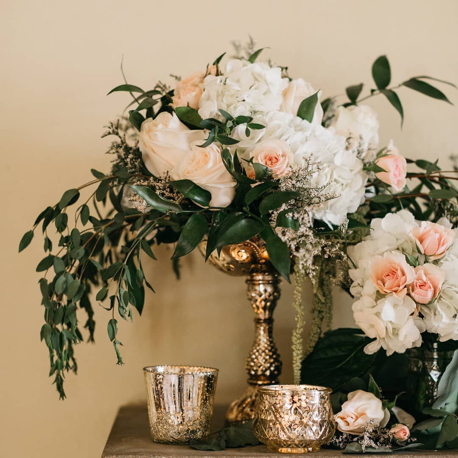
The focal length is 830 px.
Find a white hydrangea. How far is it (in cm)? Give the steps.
Location: (242, 89)
Edge pixels: (199, 100), (287, 80)
Span in the image = √((287 − 199)² + (100 − 80)²) = 90 px
True span ≈ 9.6 cm
Depth = focal length × true span / span in the image = 830 × 9.6 / 90 = 88.5 cm
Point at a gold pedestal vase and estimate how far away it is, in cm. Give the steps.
Location: (263, 320)
Edge pixels: (249, 240), (253, 416)
Span in the image = √((253 − 249)² + (416 − 240)²) = 176 px
True span ≈ 20.6 cm
Depth = focal length × true span / span in the image = 830 × 20.6 / 176 = 97.1 cm
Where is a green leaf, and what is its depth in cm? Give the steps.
Location: (337, 358)
Edge pixels: (302, 380), (370, 339)
Span in the image = √((370 − 302)² + (380 − 339)²) = 79 px
True span ≈ 9.3 cm
Depth = focal length × true span / span in the image = 830 × 9.3 / 79 = 97.7 cm
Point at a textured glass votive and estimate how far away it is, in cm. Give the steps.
Location: (294, 417)
Edge pixels: (255, 416), (333, 419)
Span in the image = √((333 − 255)² + (419 − 416)²) = 78 px
True span ≈ 7.8 cm
Depth = focal length × true span / span in the image = 830 × 7.8 / 78 = 83.0 cm
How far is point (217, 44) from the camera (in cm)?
114.3
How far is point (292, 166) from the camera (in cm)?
86.4
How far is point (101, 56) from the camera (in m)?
1.131
